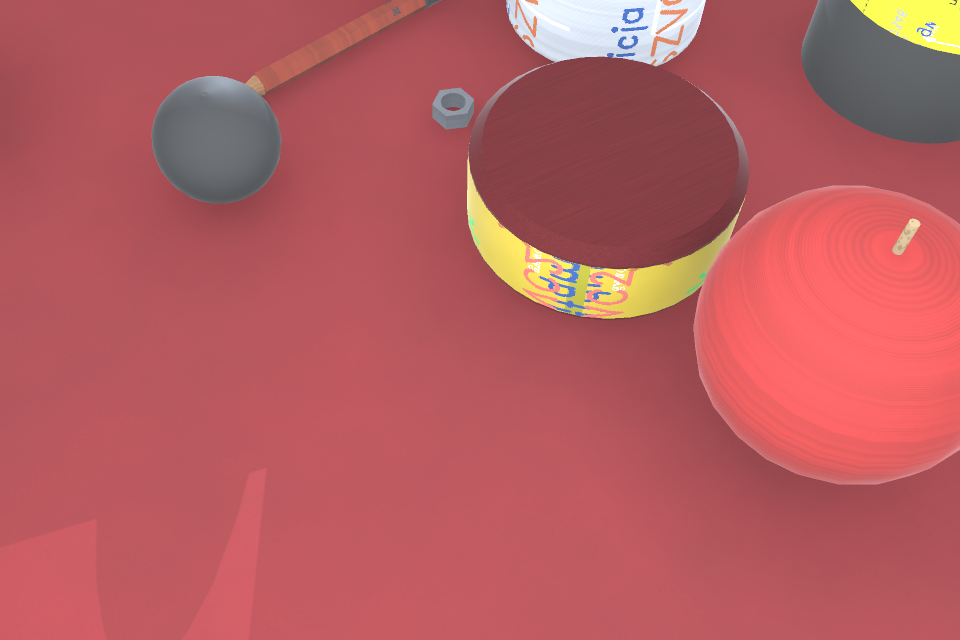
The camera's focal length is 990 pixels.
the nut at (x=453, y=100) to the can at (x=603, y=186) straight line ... 8.6 cm
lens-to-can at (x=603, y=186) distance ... 28.7 cm
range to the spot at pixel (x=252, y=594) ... 25.4 cm
